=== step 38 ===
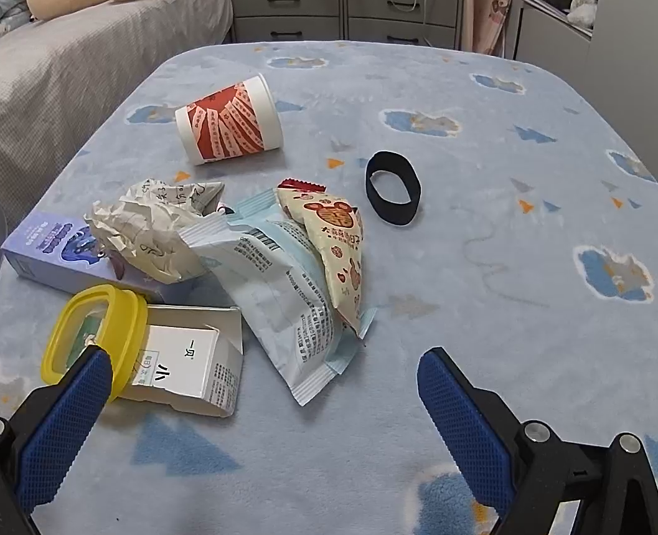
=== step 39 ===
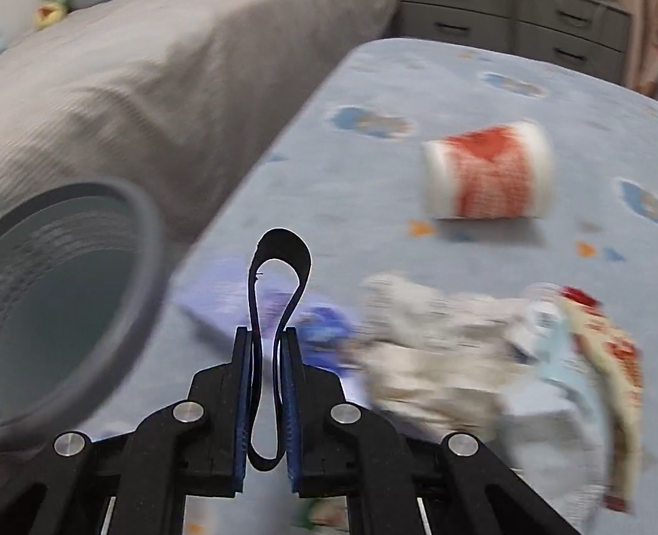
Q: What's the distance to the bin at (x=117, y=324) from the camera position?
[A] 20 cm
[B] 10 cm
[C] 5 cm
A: A
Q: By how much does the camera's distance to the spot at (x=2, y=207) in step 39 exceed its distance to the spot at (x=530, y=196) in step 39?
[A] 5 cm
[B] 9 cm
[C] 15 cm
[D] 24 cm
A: B
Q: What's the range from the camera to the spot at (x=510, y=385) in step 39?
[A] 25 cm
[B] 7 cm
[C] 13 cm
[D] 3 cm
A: C
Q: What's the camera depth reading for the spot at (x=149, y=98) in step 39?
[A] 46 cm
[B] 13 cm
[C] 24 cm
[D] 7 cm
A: A
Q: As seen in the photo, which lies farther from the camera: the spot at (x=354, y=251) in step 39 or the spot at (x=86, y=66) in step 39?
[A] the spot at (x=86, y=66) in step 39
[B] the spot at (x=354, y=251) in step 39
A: A
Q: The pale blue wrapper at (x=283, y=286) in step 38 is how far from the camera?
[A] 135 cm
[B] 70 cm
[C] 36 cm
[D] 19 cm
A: D
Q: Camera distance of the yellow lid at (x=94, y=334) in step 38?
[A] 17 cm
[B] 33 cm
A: A
